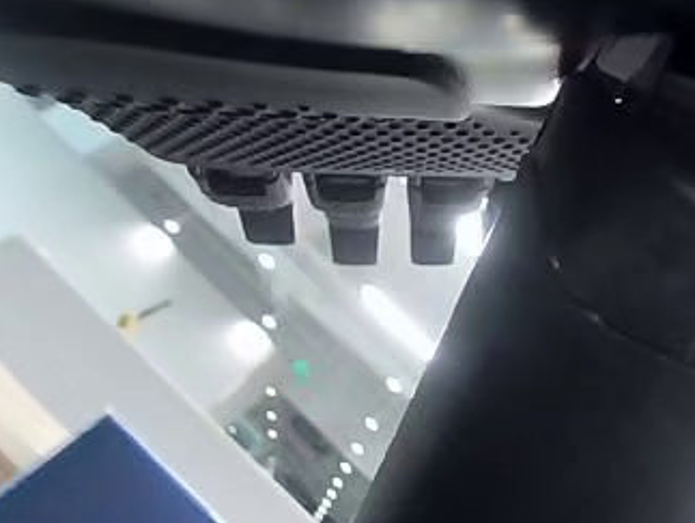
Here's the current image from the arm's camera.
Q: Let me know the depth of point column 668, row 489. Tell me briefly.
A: About 4.5 cm from the camera.
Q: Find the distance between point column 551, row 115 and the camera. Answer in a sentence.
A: I'd say 5.5 cm.
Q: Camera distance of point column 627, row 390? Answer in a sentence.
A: It's 4.6 cm away.
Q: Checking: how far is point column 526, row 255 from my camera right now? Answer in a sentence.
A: Its depth is about 5.1 cm.
